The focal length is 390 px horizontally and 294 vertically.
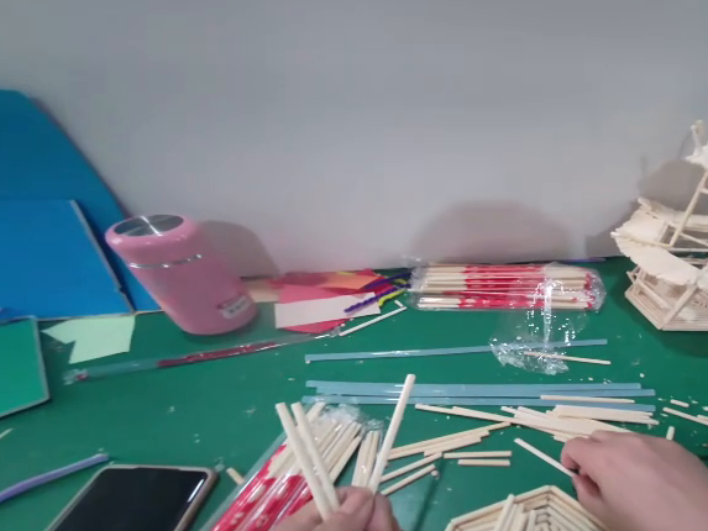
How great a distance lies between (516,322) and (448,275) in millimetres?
115

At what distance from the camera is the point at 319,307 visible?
45.5cm

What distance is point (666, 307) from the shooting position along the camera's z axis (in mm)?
332

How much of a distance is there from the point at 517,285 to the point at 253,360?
0.29 metres

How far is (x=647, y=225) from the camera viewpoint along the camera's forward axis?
1.233 ft

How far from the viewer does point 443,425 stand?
29.4cm

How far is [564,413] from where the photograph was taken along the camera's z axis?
0.28m

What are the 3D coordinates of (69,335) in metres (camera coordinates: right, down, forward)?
(-0.265, 0.096, 0.485)

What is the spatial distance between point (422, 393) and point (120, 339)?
31.2 cm

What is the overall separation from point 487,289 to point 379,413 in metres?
0.21

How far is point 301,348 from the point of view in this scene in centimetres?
40.4

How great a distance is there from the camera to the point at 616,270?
46.3cm

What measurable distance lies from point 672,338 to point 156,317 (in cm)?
56.3

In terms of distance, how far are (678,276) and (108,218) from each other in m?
0.53

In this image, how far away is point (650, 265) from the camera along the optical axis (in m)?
0.32

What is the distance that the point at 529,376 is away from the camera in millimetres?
319

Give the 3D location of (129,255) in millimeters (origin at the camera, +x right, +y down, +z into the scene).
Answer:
(-167, -7, 386)

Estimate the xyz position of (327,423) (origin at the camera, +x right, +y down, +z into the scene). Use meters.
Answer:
(-0.020, 0.161, 0.307)
